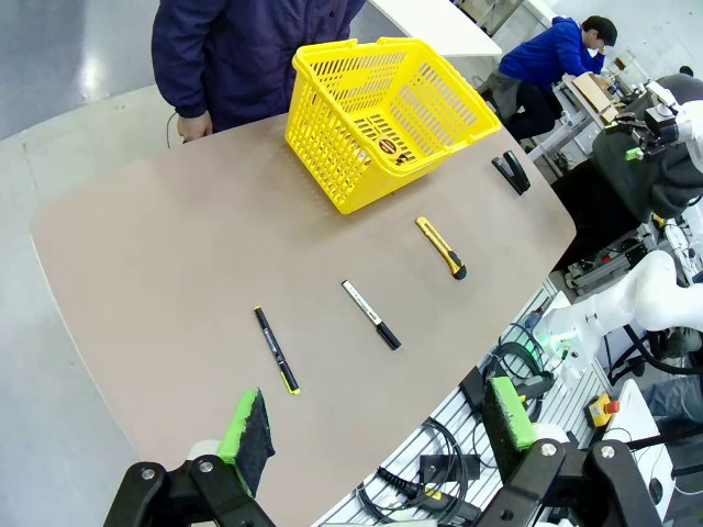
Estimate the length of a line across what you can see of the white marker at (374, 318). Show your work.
Physical size ≈ 13.8 cm
Opposite edges: (343, 281), (398, 348)
Size in pixels = √((398 - 343)² + (348 - 281)²) = 87 px
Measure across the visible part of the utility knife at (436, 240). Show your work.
Physical size ≈ 14.4 cm
Opposite edges: (420, 217), (464, 278)
Size in pixels = √((464 - 420)² + (278 - 217)²) = 75 px
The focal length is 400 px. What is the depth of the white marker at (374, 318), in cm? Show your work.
Distance from the camera = focal length · physical size / size in pixels = 400 · 13.8 / 87 = 63.4 cm
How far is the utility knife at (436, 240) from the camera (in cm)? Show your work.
Distance from the camera = focal length · physical size / size in pixels = 400 · 14.4 / 75 = 76.8 cm
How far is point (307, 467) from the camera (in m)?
0.495
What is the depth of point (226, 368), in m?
0.506
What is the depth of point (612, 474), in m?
0.073
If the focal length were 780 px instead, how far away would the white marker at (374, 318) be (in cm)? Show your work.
Distance from the camera = focal length · physical size / size in pixels = 780 · 13.8 / 87 = 123.7 cm
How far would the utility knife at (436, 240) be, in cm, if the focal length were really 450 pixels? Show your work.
Distance from the camera = focal length · physical size / size in pixels = 450 · 14.4 / 75 = 86.4 cm
